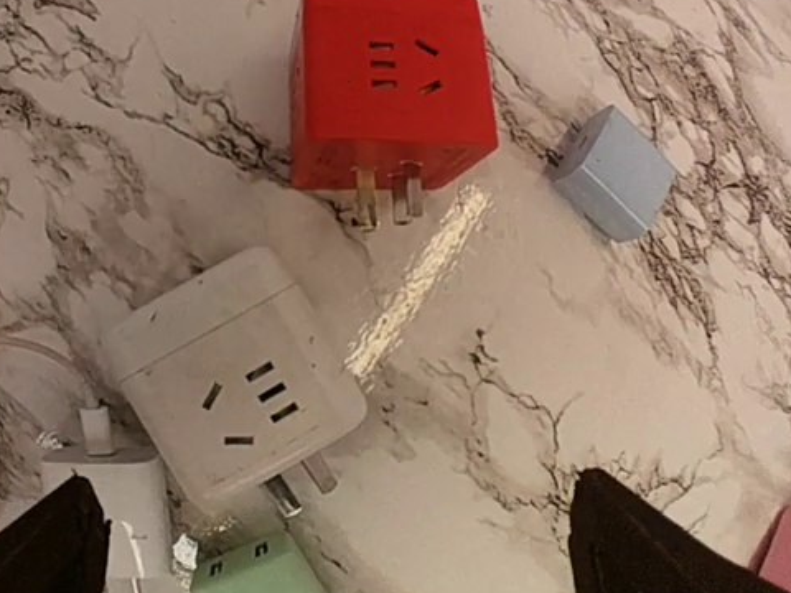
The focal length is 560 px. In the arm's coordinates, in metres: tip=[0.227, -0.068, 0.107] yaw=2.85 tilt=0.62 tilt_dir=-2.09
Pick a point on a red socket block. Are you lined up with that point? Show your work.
Red socket block: pixel (393, 104)
Where the gripper would land if lowered straight down: (309, 455)
Gap right in the image: about 0.025 m
Gap up in the image: about 0.097 m
Image right, in the arm's axes = (cos(yaw), sin(yaw)) = (cos(2.85), sin(2.85)) = (-0.958, 0.287)
Image up, in the arm's axes = (-sin(yaw), cos(yaw)) = (-0.287, -0.958)
Move = gap right * image right + gap up * image up = 0.025 * (-0.958, 0.287) + 0.097 * (-0.287, -0.958) = (-0.052, -0.086) m
New position = tip + move = (0.227, -0.068) + (-0.052, -0.086) = (0.175, -0.154) m
Length of the move = sqrt((-0.052)^2 + (-0.086)^2) = 0.100 m
Lined up (within 0.02 m)? 0.100 >= 0.02, so no
